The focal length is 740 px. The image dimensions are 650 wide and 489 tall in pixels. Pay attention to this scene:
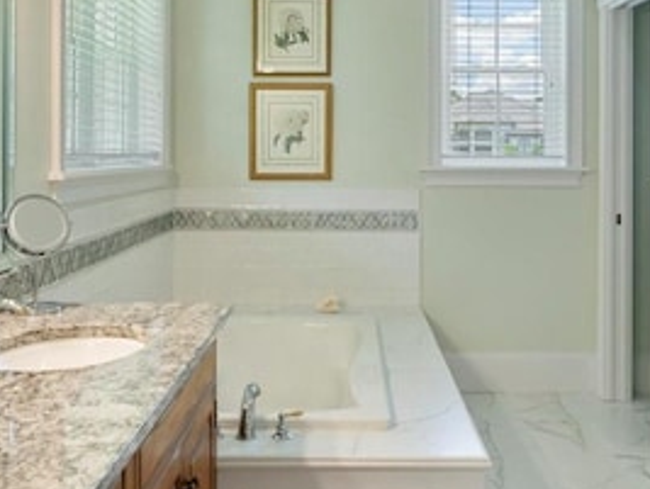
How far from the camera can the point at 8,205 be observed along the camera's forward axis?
6.27 feet

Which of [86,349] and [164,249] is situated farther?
[164,249]

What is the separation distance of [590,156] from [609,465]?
1.48 m

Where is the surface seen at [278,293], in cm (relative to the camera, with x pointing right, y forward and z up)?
(-23, 375, -23)

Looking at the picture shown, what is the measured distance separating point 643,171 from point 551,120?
555 millimetres

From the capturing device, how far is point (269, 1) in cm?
357

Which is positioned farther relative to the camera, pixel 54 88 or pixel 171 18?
pixel 171 18

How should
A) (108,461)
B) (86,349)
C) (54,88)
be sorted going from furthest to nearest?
(54,88) → (86,349) → (108,461)

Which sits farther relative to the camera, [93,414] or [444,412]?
[444,412]

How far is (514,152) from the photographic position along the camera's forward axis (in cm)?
369

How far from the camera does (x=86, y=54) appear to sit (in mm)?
2519

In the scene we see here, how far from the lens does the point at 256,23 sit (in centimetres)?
358

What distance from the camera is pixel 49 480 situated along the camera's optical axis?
37.3 inches

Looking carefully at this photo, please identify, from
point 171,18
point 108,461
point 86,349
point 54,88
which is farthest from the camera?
point 171,18

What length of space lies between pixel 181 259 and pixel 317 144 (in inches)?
35.2

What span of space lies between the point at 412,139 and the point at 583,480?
1.71 metres

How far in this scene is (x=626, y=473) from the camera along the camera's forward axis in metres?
2.94

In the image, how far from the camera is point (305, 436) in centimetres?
219

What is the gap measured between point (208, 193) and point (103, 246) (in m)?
1.06

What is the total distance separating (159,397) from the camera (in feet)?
4.16

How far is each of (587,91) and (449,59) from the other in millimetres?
716

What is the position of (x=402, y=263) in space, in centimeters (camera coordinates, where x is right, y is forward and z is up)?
(40, 373, -8)

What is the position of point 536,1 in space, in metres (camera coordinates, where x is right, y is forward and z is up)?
(1.08, 3.60, 1.24)
